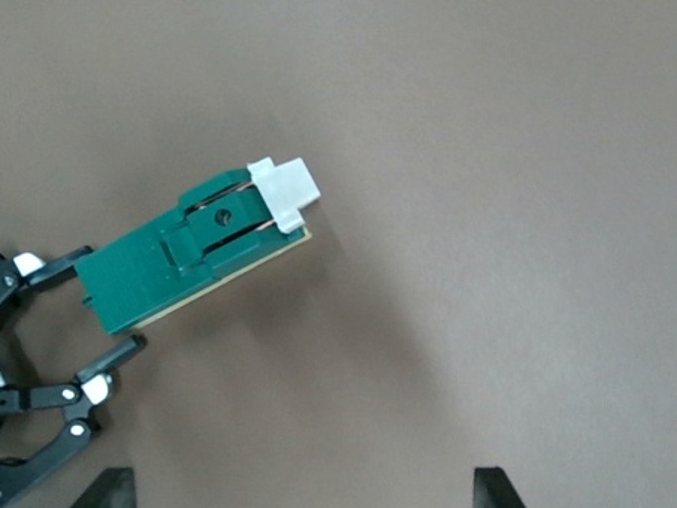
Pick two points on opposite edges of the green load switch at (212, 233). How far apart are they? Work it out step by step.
Real size ≈ 14.0 cm
Endpoints: (85, 301), (312, 180)
Apparent size = sqrt((312 - 85)^2 + (301 - 180)^2) = 257 px
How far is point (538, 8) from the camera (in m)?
0.311
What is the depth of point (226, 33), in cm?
33.1
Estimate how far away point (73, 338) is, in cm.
34.0
